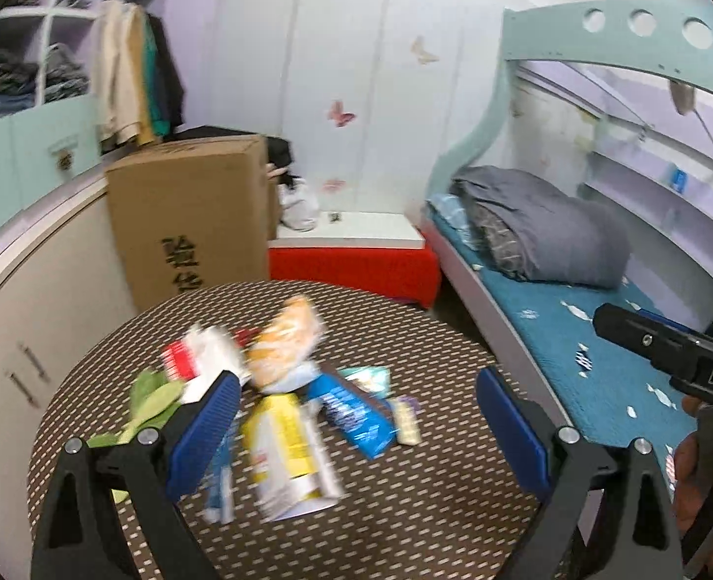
Question: Let me check the distance from point (394, 268) to point (414, 245). Measure in metres.
Answer: The real-world distance between point (394, 268) and point (414, 245) is approximately 0.14 m.

Question: Can you measure point (368, 237) to point (577, 132)? Measure in metres.
Answer: The segment joining point (368, 237) and point (577, 132) has a length of 1.55 m.

Question: Please compute the straight-line distance between point (169, 198) and point (556, 441). Measure in metres.
Answer: As the crow flies, point (169, 198) to point (556, 441) is 0.84 m.

